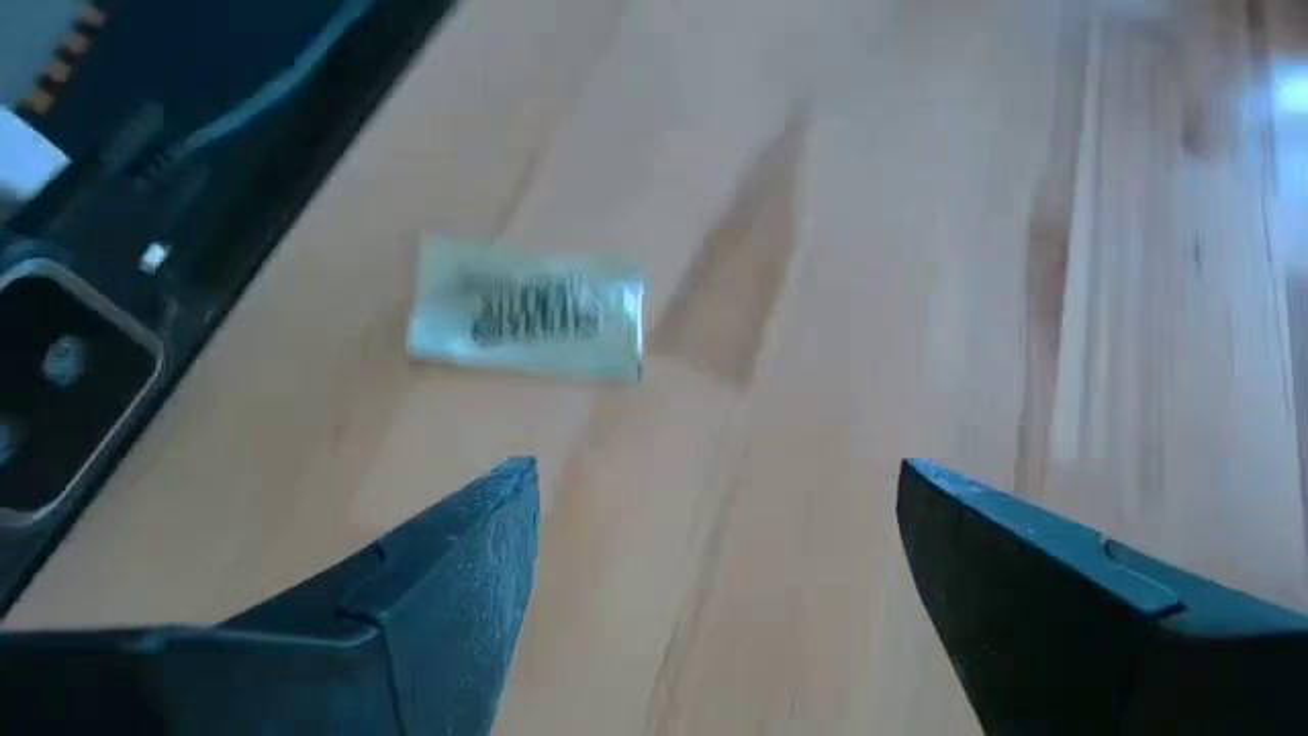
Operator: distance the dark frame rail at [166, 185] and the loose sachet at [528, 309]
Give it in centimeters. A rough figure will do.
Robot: Just about 10 centimeters.
